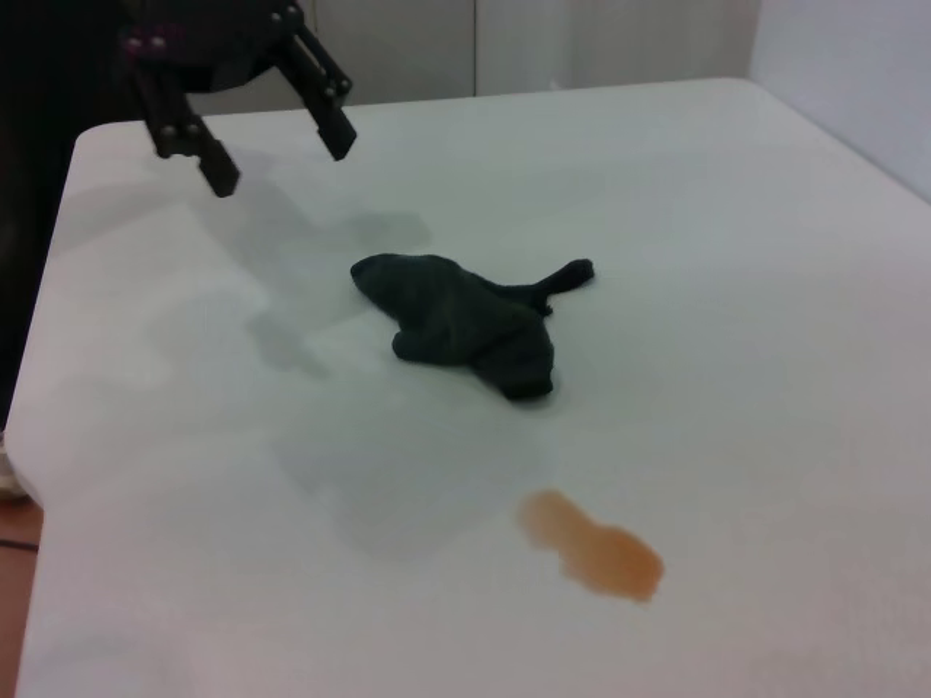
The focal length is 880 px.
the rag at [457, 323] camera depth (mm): 450
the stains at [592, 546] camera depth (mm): 372
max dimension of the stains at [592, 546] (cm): 6.6
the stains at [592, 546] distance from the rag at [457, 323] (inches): 5.4
